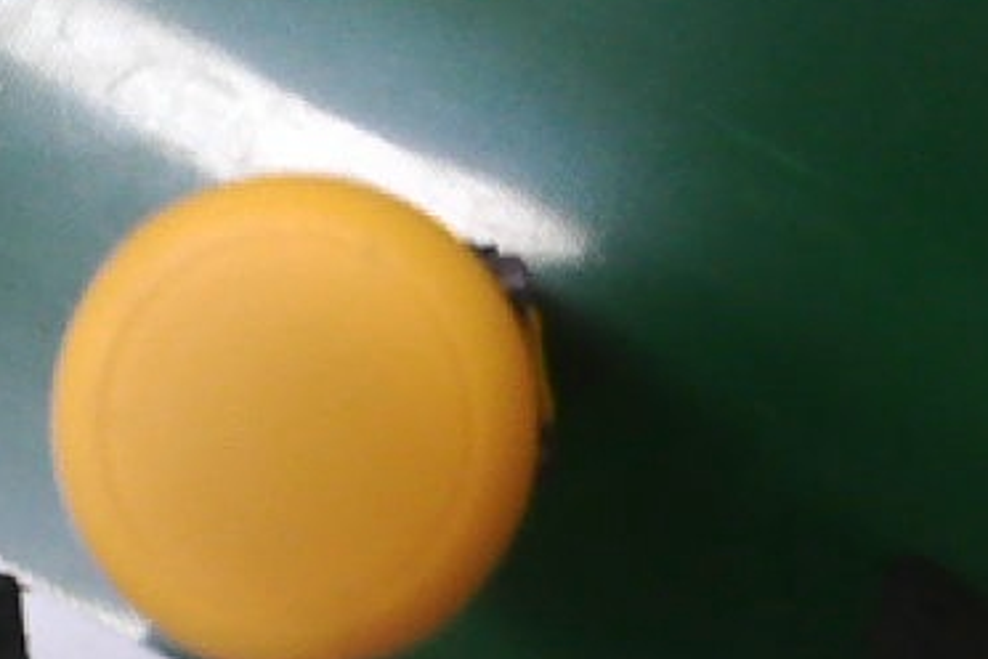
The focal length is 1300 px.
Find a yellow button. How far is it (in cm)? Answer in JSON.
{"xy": [301, 370], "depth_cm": 9.5}
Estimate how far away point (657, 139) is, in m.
0.172
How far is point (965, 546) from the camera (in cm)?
17.1
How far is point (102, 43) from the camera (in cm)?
17.6
